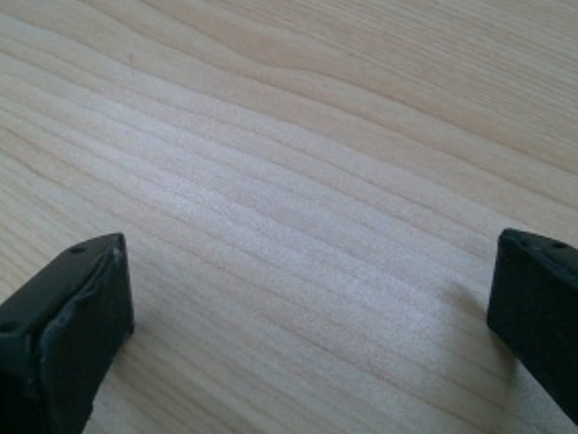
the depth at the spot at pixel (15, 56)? 14.0 centimetres
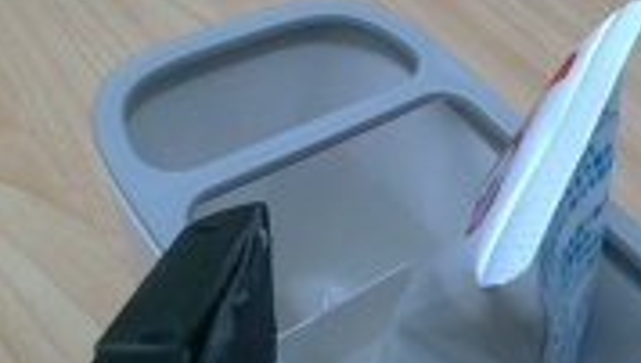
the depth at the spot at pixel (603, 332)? 14.8 centimetres
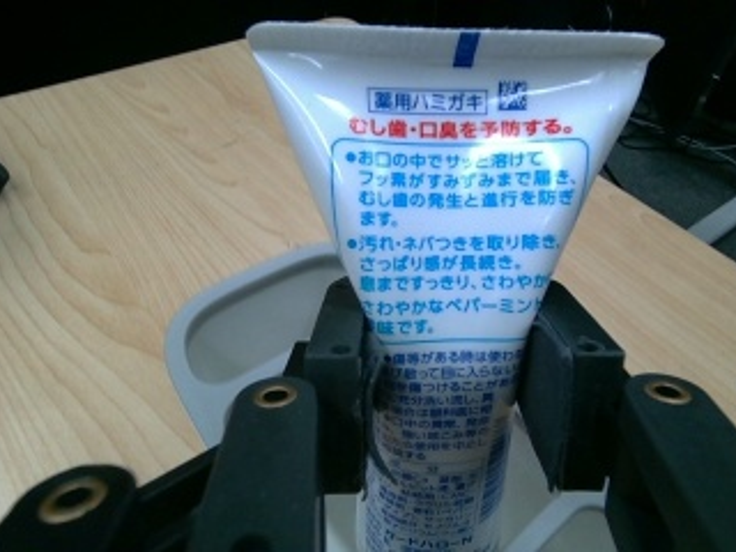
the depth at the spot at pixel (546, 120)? 7.4 centimetres
